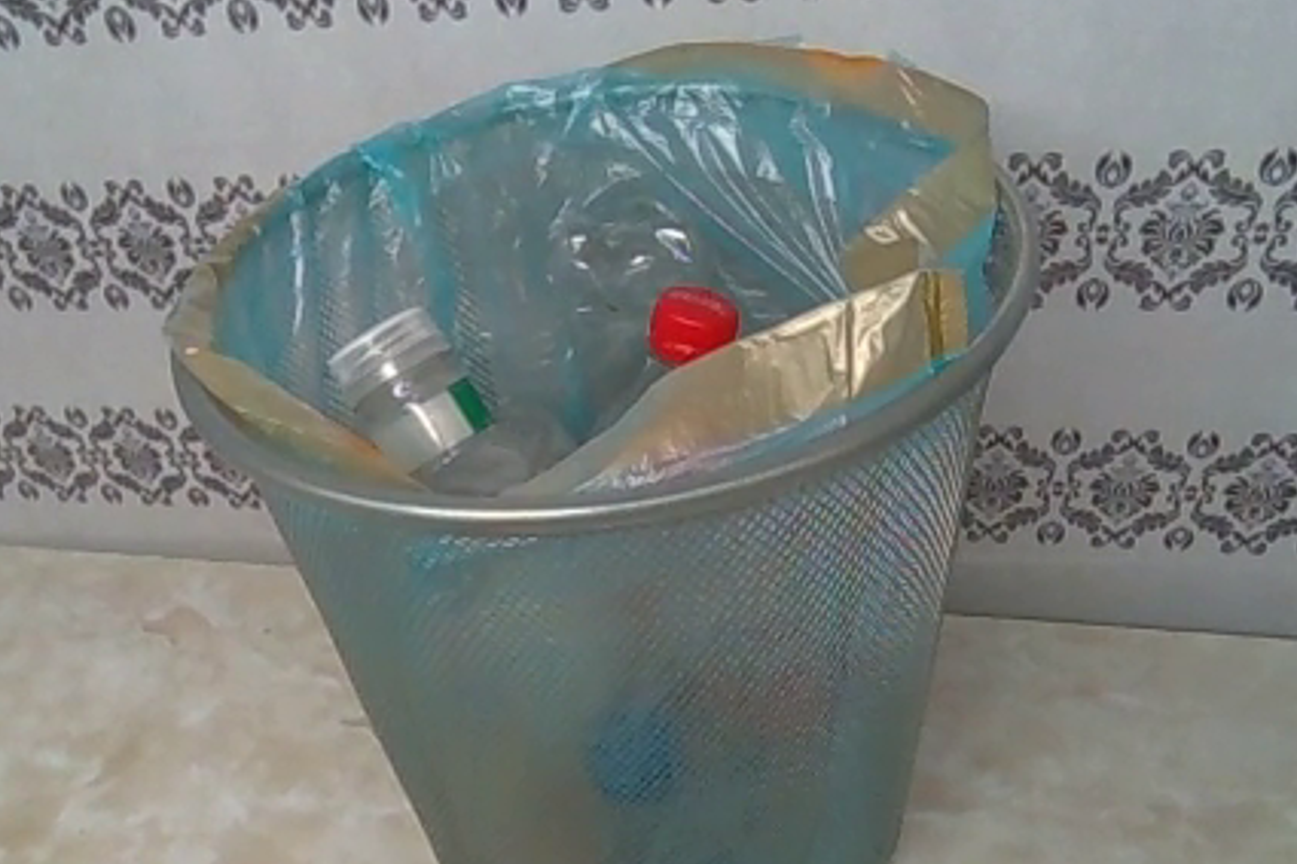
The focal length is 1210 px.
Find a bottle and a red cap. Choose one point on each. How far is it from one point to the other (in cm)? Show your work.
Bottle: at (404, 383), depth ~ 40.6 cm
Red cap: at (694, 322), depth ~ 41.2 cm
Offset across the image ~ 10.1 cm
Depth offset = 41.2 - 40.6 = 0.6 cm
Total distance = sqrt(offset across the image**2 + depth offset**2) = sqrt(10.1**2 + 0.6**2) = 10.1 cm
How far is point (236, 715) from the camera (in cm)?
63.8
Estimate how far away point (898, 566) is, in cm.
33.3
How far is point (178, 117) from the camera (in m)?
0.549
